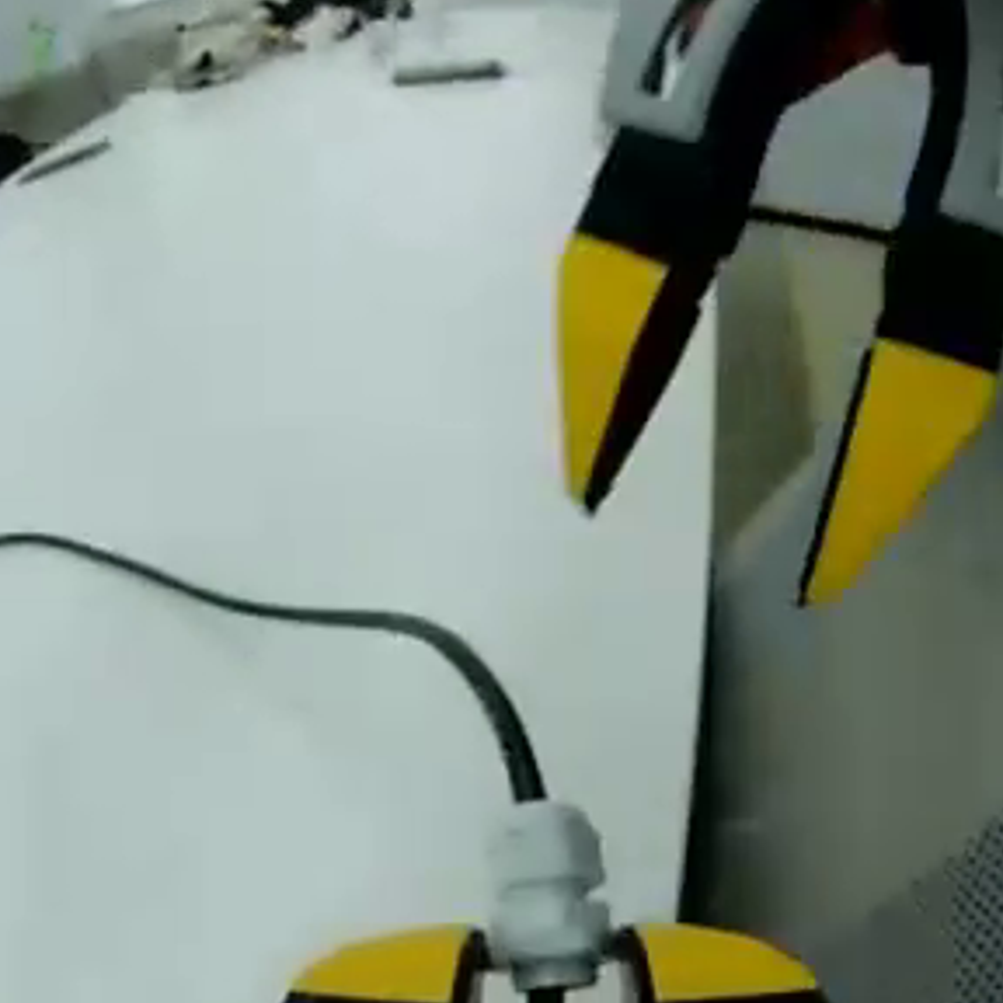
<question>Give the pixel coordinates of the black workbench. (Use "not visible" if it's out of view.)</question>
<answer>not visible</answer>
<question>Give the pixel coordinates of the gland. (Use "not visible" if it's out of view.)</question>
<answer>545,882</answer>
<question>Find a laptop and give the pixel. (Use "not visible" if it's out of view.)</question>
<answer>not visible</answer>
